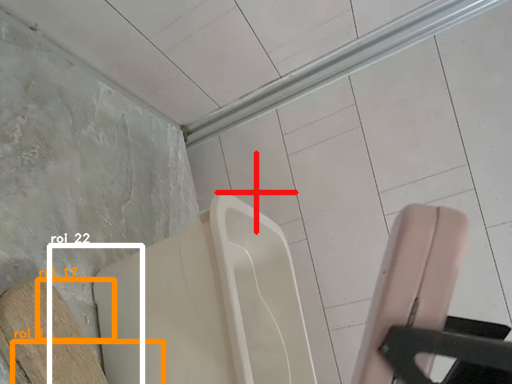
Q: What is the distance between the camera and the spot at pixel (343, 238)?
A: about 0.702m
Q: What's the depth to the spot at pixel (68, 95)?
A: about 0.470m
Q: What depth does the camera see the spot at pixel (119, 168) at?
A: about 0.516m
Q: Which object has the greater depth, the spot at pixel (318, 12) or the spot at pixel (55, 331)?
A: the spot at pixel (318, 12)
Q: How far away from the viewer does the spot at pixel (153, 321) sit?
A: about 0.357m
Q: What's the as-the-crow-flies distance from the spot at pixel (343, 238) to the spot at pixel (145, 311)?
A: about 0.427m
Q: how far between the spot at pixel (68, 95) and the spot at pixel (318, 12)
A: about 0.352m
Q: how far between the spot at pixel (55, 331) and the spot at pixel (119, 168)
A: about 0.257m
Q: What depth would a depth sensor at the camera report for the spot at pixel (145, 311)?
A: about 0.364m
